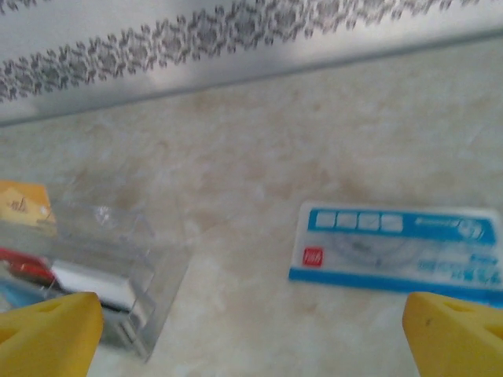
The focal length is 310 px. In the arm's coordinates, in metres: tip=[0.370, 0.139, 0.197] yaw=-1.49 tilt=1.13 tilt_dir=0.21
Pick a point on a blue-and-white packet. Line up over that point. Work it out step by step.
Blue-and-white packet: at (397, 252)
Spot straight below the gripper: below the image
Gap right in the image ≈ 0.082 m
Gap up in the image ≈ 0.094 m
Image right, in the arm's axes = (cos(yaw), sin(yaw)) = (cos(-1.49), sin(-1.49)) = (0.081, -0.997)
Image up, in the arm's axes = (-sin(yaw), cos(yaw)) = (0.997, 0.081)
Move = gap right × image right + gap up × image up = 0.082 × (0.081, -0.997) + 0.094 × (0.997, 0.081) = (0.100, -0.074) m
Target = tip + move = (0.370, 0.139) + (0.100, -0.074) = (0.470, 0.065) m
Distance to move = √(0.100² + (-0.074)²) = 0.124 m
Lined up already (within 0.02 m)? 0.124 ≥ 0.02, so no
